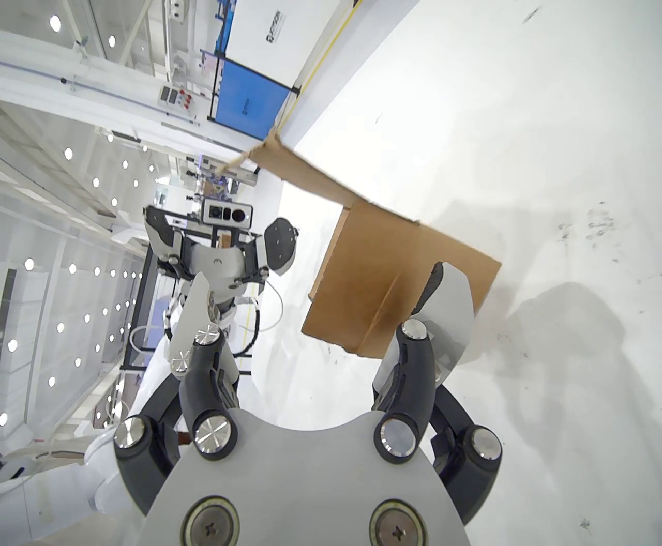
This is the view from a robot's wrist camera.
<question>Judging by depth only, is the surface at column 94, row 90 nearer to the viewer than the surface at column 475, row 153? Answer yes or no.</question>
<answer>no</answer>
<question>In this image, is the surface at column 75, row 102 over 180 cm away from the camera? Answer yes or no.</question>
<answer>yes</answer>
<question>Quick one: the surface at column 182, row 96 or the surface at column 266, row 358, which is farther out from the camera? Use a full sentence.</question>
<answer>From the camera's viewpoint, the farther of the surface at column 266, row 358 and the surface at column 182, row 96 is the surface at column 182, row 96.</answer>
<question>How far off is the surface at column 513, row 212 from whoever took this picture? Use a full sentence.</question>
<answer>The camera's distance to the surface at column 513, row 212 comes out to 14.7 cm.</answer>
<question>How far apart, point to point, are the surface at column 513, row 212 and the surface at column 475, row 153? Use a full sentence.</question>
<answer>The distance from the surface at column 513, row 212 to the surface at column 475, row 153 is 6.0 cm.</answer>
<question>The surface at column 299, row 283 — depth? Use a full sentence.</question>
<answer>Relative to the camera, the surface at column 299, row 283 sits at a depth of 45.1 cm.</answer>
<question>What's the as-the-crow-flies distance from the surface at column 75, row 102 to the surface at column 182, row 96? Reply in plain English.</question>
<answer>Straight-line distance, the surface at column 75, row 102 to the surface at column 182, row 96: 118.7 cm.</answer>
